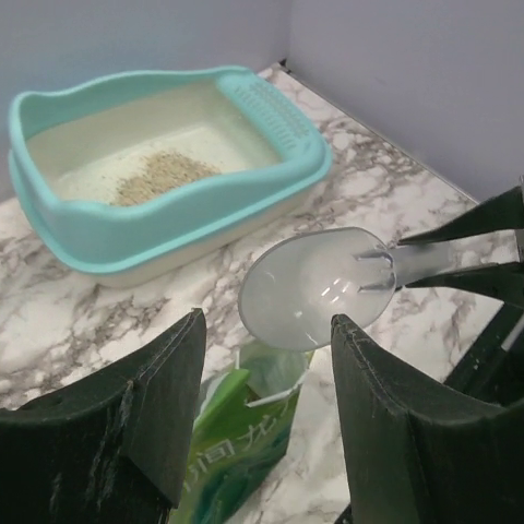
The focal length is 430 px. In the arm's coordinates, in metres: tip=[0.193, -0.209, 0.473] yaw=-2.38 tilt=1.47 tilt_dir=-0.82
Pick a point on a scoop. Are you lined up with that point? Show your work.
Scoop: at (320, 275)
Where the gripper would land if it went straight down: (240, 472)
Error right in the image ≈ 0.035 m
Error up in the image ≈ 0.067 m
Image right, in the arm's axes = (cos(yaw), sin(yaw)) = (cos(-2.38), sin(-2.38)) = (-0.724, -0.690)
Image up, in the arm's axes = (-sin(yaw), cos(yaw)) = (0.690, -0.724)
Move = error right × image right + error up × image up = 0.035 × (-0.724, -0.690) + 0.067 × (0.690, -0.724) = (0.021, -0.073) m
Goal = tip + move = (0.193, -0.209) + (0.021, -0.073) = (0.214, -0.282) m
Length of the move = √(0.021² + (-0.073)²) = 0.076 m
Lined up (within 0.02 m)? 0.076 ≥ 0.02, so no
